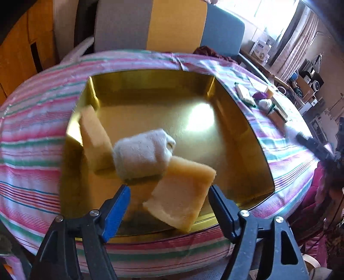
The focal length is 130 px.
**Question:** Depth to pixel (x=182, y=40), please. Answer in inches. Number only.
**Answer:** 26.6

**Question:** From where this photo was taken, how far away is the gold tray seen at (x=240, y=133) (inches)? Number only.
**Answer:** 8.4

**Question:** Say the depth of the rolled white cloth seen at (x=142, y=154). Answer in inches. Number only.
**Answer:** 5.8

**Question:** Range to the yellow sponge seen at (x=183, y=193) (inches)? Number only.
**Answer:** 5.1

**Question:** How far into the scene is pixel (x=262, y=151), counting from the camera (inches)? Number only.
**Answer:** 6.7

**Question:** Need depth of pixel (x=210, y=137) from the camera. Answer in inches. Number only.
**Answer:** 9.1

